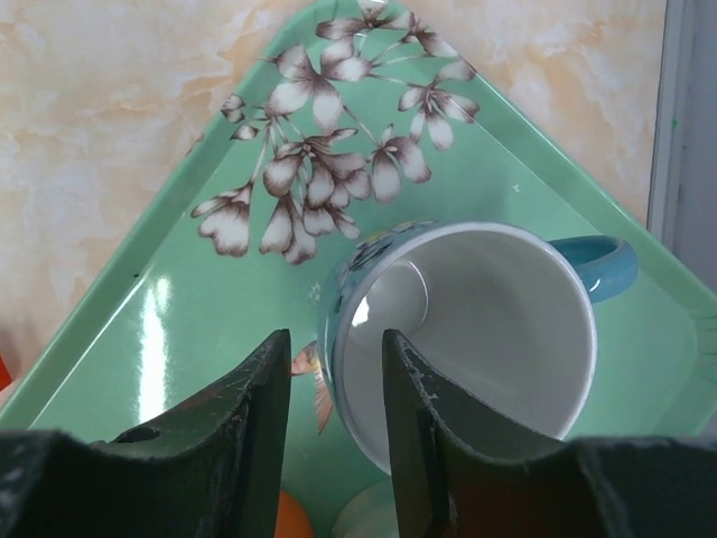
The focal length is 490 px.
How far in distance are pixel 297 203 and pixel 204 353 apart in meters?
0.08

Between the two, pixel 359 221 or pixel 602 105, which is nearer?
pixel 359 221

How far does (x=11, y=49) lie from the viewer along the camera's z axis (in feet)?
0.65

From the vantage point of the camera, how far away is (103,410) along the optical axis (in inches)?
8.70

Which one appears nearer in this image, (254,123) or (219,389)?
(219,389)

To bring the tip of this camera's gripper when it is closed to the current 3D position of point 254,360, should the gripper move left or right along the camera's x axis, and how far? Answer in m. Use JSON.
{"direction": "left", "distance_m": 0.018}

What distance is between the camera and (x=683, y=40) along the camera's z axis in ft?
0.95

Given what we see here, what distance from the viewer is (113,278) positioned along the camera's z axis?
211 mm

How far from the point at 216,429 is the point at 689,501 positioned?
0.06 metres

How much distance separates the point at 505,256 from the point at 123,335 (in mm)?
170

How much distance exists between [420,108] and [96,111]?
0.15m

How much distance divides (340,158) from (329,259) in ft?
0.16

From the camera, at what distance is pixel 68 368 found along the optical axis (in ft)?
0.70

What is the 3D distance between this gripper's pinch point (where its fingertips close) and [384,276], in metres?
0.09

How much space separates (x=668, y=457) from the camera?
0.03m

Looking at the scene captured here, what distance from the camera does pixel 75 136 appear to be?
209mm

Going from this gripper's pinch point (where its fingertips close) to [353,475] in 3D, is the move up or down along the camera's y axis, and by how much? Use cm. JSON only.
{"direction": "down", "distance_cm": 8.6}

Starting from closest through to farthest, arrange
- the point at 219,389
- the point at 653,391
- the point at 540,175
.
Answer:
the point at 219,389 → the point at 540,175 → the point at 653,391

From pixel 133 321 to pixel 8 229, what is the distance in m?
0.07

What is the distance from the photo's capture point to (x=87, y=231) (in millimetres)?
214

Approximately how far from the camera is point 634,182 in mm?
269

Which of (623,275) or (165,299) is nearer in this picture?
(623,275)

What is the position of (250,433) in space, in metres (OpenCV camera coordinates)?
(-0.018, 0.027, 0.080)

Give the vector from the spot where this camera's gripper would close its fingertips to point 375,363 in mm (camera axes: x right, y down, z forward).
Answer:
(14, 19, 57)

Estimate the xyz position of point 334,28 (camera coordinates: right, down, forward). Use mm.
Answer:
(-11, -109, 220)

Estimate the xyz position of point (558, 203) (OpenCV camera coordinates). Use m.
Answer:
(0.105, -0.034, 0.256)

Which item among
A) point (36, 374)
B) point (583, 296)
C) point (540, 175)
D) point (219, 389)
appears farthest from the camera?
point (540, 175)
